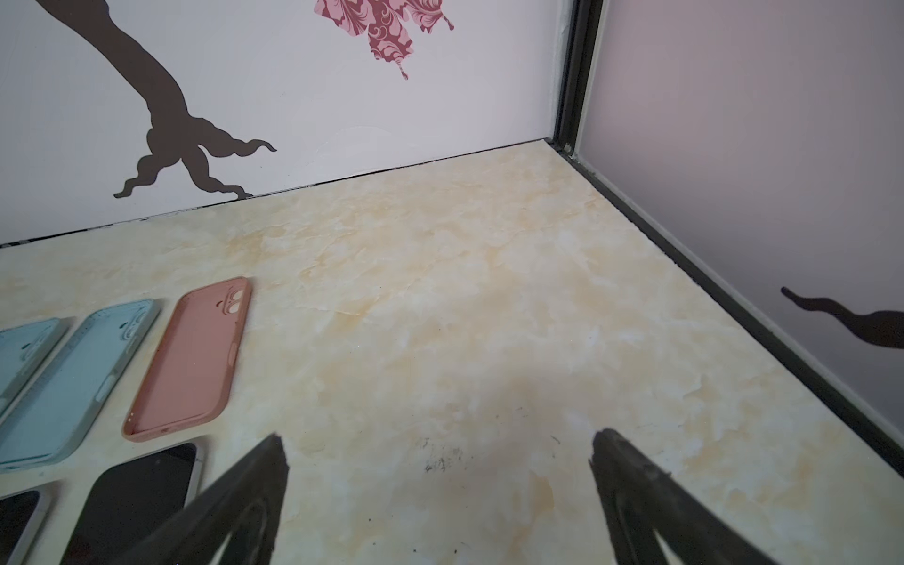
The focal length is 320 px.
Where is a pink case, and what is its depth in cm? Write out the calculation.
Position in the image: (191, 357)
Opposite edges: (166, 434), (233, 278)
Apparent size = sqrt((233 - 166)**2 + (434 - 278)**2) = 170 px
Real size ~ 15.7 cm
Depth = focal length * real size / apparent size = 320 * 15.7 / 170 = 29.6 cm
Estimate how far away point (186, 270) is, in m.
0.386
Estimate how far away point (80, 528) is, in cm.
20.5
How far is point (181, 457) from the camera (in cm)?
22.6
